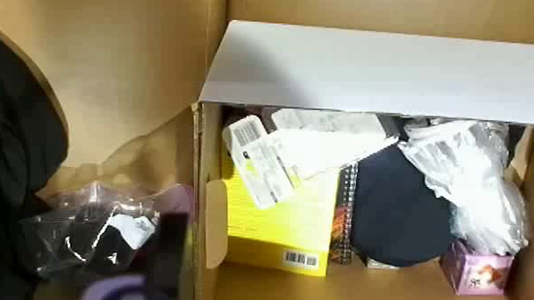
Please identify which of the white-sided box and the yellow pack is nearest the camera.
The white-sided box.
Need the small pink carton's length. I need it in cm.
Roughly 8.1 centimetres.
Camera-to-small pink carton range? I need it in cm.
Roughly 81.2 centimetres.
